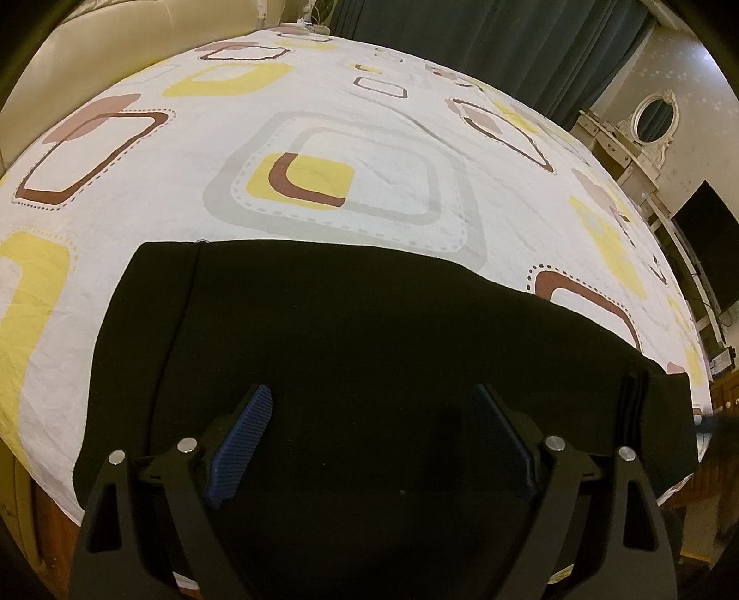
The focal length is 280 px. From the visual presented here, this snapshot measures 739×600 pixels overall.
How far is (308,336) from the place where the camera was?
0.13 m

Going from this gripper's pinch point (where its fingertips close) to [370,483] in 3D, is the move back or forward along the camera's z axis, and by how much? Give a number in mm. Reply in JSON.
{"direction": "back", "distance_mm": 34}

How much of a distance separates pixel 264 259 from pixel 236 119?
0.25m

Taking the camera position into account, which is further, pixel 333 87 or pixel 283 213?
pixel 333 87

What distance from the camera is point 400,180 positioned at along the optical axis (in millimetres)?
248

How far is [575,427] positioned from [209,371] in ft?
0.68

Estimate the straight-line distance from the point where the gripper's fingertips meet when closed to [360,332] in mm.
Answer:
26

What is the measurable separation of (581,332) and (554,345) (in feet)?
0.12

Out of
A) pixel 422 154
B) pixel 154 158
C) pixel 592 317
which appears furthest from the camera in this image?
pixel 422 154

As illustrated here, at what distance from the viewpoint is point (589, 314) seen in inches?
9.30

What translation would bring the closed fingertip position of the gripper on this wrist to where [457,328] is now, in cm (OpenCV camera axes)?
(4.5, -2.6, 1.1)

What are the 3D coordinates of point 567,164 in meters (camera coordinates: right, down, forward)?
(0.541, -0.407, 0.563)

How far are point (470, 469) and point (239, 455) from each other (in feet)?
0.31

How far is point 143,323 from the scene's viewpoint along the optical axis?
0.10 metres

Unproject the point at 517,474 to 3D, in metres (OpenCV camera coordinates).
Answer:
(0.041, 0.046, 0.062)

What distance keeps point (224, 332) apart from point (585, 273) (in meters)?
0.37

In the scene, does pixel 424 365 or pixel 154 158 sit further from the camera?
pixel 154 158

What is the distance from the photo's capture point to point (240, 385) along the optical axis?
10.5 cm

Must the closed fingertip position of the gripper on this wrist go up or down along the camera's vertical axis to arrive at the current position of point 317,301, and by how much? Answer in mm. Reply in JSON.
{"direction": "up", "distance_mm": 40}

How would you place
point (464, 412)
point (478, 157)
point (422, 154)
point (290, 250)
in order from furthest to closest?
point (478, 157) > point (422, 154) > point (290, 250) > point (464, 412)

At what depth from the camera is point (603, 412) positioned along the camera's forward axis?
142mm

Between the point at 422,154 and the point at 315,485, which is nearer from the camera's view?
the point at 315,485

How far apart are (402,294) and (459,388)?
0.06 m

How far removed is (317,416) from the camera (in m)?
0.11

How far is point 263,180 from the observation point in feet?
0.66

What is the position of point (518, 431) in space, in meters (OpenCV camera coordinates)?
(0.044, 0.036, 0.071)

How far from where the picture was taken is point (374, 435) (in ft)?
0.36
